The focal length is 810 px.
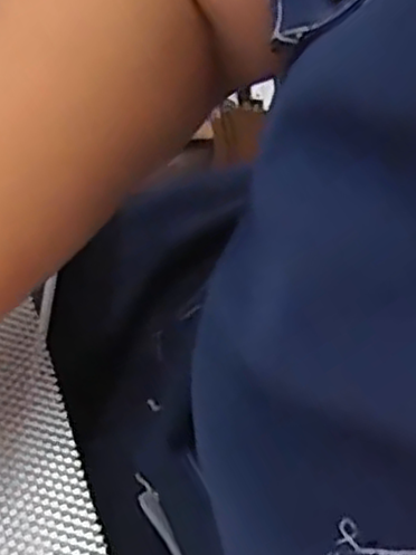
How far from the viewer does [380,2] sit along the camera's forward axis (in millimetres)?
189

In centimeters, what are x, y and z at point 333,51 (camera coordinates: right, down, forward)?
(3.1, -5.7, 20.1)

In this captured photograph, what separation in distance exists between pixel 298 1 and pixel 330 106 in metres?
0.047

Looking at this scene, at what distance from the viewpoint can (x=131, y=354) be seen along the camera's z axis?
0.474 metres

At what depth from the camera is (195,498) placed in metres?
0.330

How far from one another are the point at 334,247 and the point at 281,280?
0.028 m

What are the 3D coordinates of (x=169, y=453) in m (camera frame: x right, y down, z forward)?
(-0.016, 0.073, 0.339)

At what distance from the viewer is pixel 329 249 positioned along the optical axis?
20.4 cm

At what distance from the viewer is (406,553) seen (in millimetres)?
173

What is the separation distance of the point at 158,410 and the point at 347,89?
219 mm

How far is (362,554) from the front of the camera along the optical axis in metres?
0.180

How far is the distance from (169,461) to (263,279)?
0.424 feet

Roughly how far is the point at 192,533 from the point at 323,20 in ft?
0.664

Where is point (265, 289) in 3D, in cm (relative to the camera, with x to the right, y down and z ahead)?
(1.6, 0.3, 23.5)

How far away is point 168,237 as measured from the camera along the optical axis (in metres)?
0.483

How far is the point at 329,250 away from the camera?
0.668 ft

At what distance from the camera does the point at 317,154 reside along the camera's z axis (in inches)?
8.21
